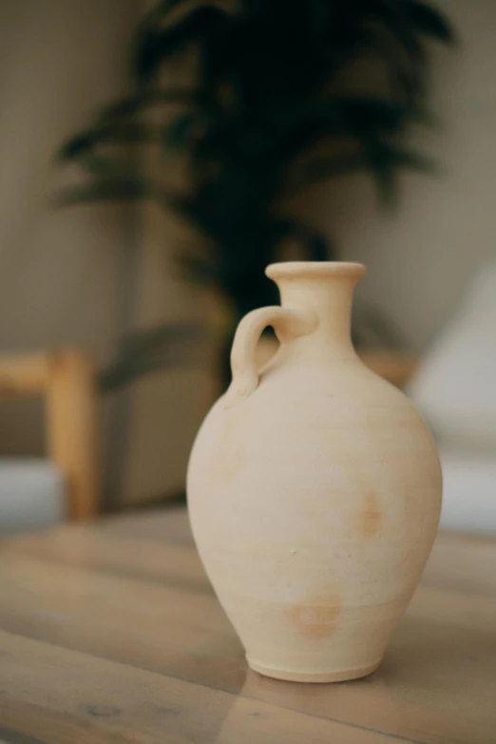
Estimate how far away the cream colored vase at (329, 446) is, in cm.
57.0
